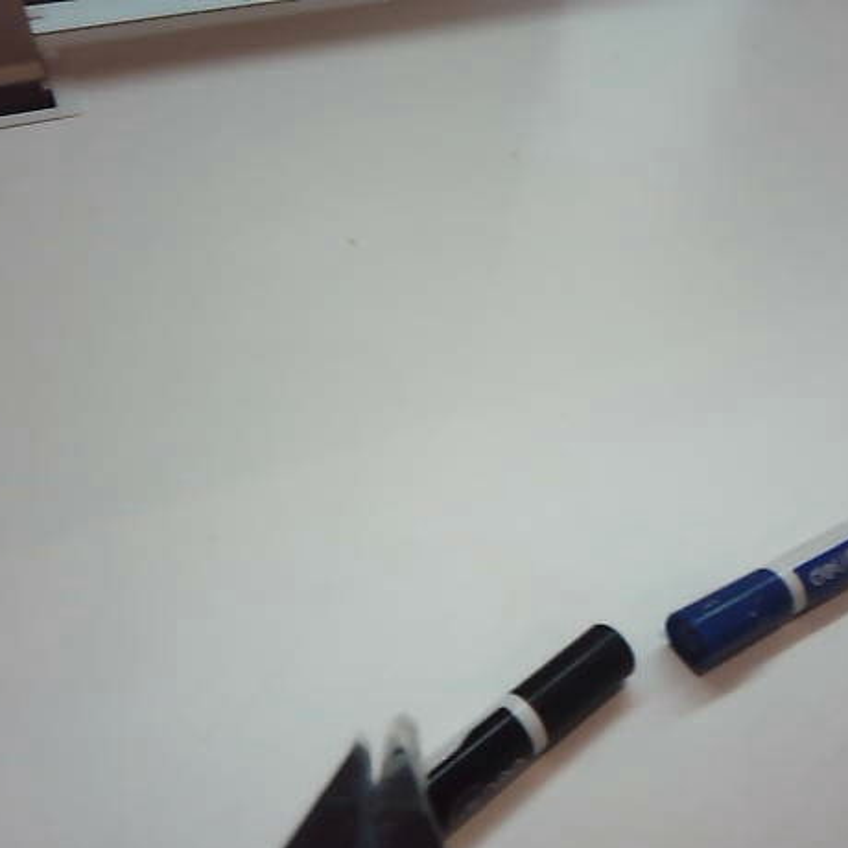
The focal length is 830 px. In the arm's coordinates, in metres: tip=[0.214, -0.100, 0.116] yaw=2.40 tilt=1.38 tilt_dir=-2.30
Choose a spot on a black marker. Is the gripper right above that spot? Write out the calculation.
Black marker: pixel (587, 671)
Spot straight below the gripper: below the image
Error right in the image ≈ 0.035 m
Error up in the image ≈ 0.073 m
Image right, in the arm's axes = (cos(yaw), sin(yaw)) = (cos(2.40), sin(2.40)) = (-0.737, 0.675)
Image up, in the arm's axes = (-sin(yaw), cos(yaw)) = (-0.675, -0.737)
Move = error right * image right + error up * image up = 0.035 * (-0.737, 0.675) + 0.073 * (-0.675, -0.737) = (-0.075, -0.030) m
New position = tip + move = (0.214, -0.100) + (-0.075, -0.030) = (0.139, -0.130) m
Distance to move = sqrt((-0.075)^2 + (-0.030)^2) = 0.081 m
Lined up (within 0.02 m)? 0.081 >= 0.02, so no
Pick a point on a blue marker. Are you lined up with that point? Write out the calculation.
Blue marker: pixel (747, 609)
Spot straight below the gripper: below the image
Error right in the image ≈ 0.078 m
Error up in the image ≈ 0.090 m
Image right, in the arm's axes = (cos(yaw), sin(yaw)) = (cos(2.40), sin(2.40)) = (-0.737, 0.675)
Image up, in the arm's axes = (-sin(yaw), cos(yaw)) = (-0.675, -0.737)
Move = error right * image right + error up * image up = 0.078 * (-0.737, 0.675) + 0.090 * (-0.675, -0.737) = (-0.118, -0.014) m
New position = tip + move = (0.214, -0.100) + (-0.118, -0.014) = (0.096, -0.114) m
Distance to move = sqrt((-0.118)^2 + (-0.014)^2) = 0.119 m
Lined up (within 0.02 m)? 0.119 >= 0.02, so no
